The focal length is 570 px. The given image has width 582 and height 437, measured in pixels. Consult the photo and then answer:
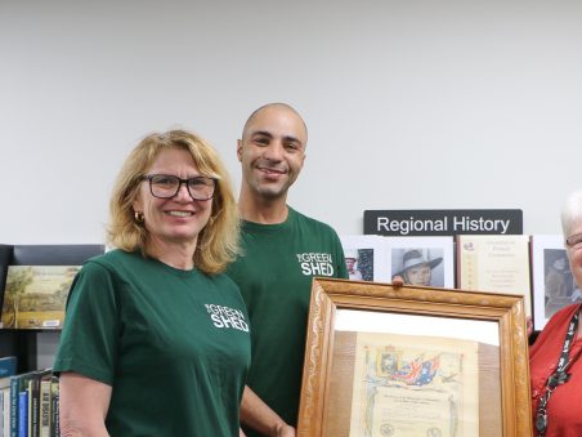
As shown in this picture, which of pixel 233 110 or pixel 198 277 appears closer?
pixel 198 277

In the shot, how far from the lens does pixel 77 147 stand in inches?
112

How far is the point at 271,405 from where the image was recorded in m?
1.55

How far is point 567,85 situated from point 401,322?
169 centimetres

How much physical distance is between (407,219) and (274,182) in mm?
1030

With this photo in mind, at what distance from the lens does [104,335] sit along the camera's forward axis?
118 cm

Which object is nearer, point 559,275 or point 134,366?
point 134,366

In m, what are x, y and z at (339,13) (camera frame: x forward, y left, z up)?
(2.68, -0.23, 0.93)

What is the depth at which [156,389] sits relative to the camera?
1.22 metres

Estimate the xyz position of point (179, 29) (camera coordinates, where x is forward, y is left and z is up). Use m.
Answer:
(2.79, 0.50, 0.87)

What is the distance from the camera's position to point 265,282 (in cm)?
158

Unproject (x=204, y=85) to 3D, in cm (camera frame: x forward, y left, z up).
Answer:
(275, 39, 61)

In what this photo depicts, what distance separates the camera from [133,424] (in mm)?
1220

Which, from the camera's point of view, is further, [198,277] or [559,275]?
[559,275]

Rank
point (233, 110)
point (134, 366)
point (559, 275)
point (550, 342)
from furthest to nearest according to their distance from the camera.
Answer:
point (233, 110)
point (559, 275)
point (550, 342)
point (134, 366)

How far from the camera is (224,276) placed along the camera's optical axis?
58.0 inches

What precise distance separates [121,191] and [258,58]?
1520 millimetres

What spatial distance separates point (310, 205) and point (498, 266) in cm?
88

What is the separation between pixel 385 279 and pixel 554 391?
109 centimetres

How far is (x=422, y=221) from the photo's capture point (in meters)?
2.49

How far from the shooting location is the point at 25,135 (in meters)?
2.89

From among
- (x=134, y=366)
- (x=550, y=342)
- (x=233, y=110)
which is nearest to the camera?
(x=134, y=366)

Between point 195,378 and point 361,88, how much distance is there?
1772 millimetres
